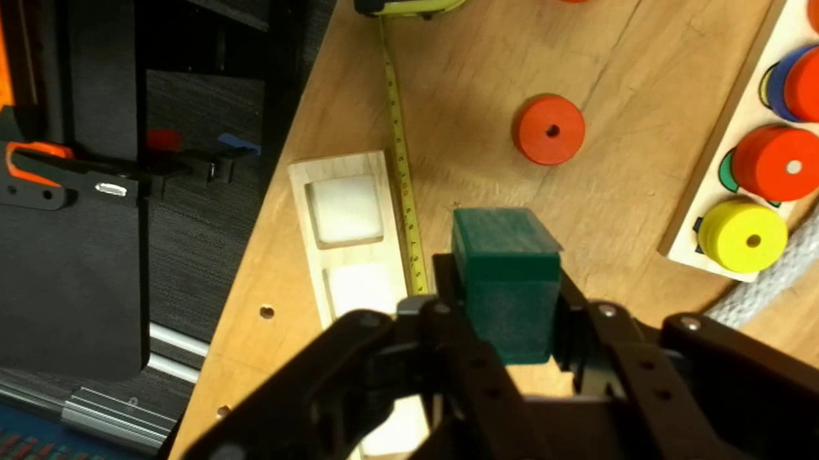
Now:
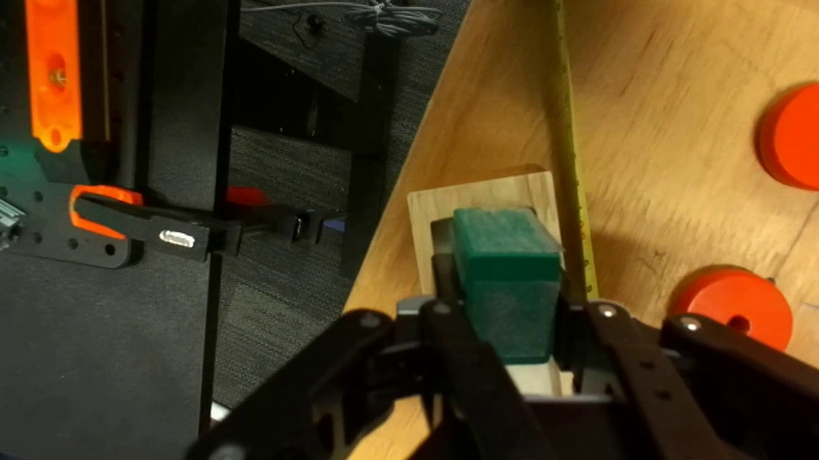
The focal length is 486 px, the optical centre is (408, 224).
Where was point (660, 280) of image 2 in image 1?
hidden
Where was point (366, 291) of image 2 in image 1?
[263, 230]
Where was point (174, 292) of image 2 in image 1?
[108, 228]
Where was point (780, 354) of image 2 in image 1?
on the gripper
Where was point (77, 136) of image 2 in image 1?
[10, 102]
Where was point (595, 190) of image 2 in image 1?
[416, 162]
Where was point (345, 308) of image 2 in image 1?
[249, 242]
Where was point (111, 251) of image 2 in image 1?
[48, 196]
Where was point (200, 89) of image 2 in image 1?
[115, 58]
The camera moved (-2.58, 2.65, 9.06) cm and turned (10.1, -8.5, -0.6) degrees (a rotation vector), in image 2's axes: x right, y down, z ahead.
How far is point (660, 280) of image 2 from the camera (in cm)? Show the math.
In image 1: hidden, so can't triangulate
Estimated depth ≈ 18.6 cm
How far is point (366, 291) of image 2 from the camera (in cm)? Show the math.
In image 1: (263, 230)
Lens distortion: small
Without the rotation = (263, 230) rotated by (-10.1, 8.5, 0.6) degrees = (337, 314)
Parallax in x = 337 - 366 = -29 px
Pixels from centre = 337 - 408 = -71 px
Depth = (focal length * move right - pixels from centre * move ahead) / parallax = (486 * (-2.58) - (-71) * 9.06) / (-29) = (-1253.88 - (-643.26)) / (-29) = -610.62 / (-29) = 21.1 cm
